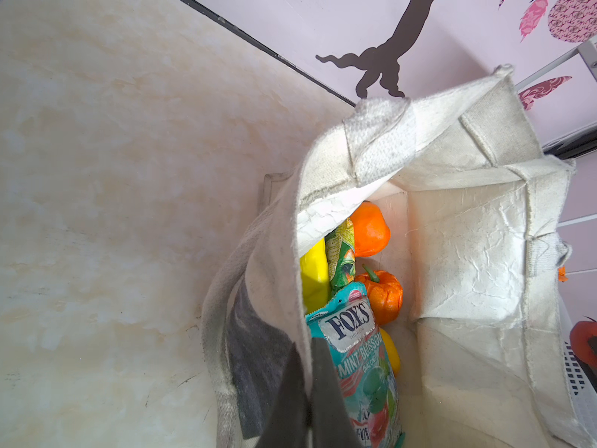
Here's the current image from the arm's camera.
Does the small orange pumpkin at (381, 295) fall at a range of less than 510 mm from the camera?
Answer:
Yes.
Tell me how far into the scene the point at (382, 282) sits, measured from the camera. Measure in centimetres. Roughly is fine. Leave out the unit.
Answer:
34
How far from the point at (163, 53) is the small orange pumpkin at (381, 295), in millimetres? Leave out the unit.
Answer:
452
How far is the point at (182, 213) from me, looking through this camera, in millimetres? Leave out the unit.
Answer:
320
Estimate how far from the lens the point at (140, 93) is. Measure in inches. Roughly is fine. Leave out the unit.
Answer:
13
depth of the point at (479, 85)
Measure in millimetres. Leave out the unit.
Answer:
150
